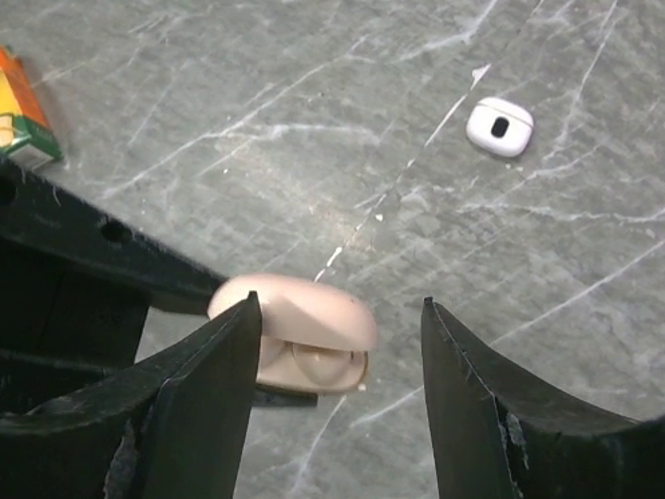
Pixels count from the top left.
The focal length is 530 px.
**Determine whether pixel [609, 257] is positioned at a distance of less than 26 centimetres from the camera. (Y/N)**
N

**Is pixel [554, 248] located more distant from the camera compared to the lid at [301, 311]? (Y/N)**
Y

**how much farther is pixel [664, 103] compared to the case at [311, 360]
Tell me briefly.**
It's 28.6 centimetres deeper.

**The case at [311, 360] from pixel [609, 257], distance? Tell me briefly.**
Best guess: 36.0 centimetres.

**How much further from the camera does pixel [95, 10] appear to be than pixel [640, 300]? Tell me briefly.**
Approximately 9.0 centimetres.

**Tell me how far into the scene pixel [299, 288] sits, measured from the camera. Tell me briefly.**
Maybe 16.5 centimetres.

**What's the range from the camera to pixel [368, 272]? Tell me briefly.**
That's 44.6 centimetres.

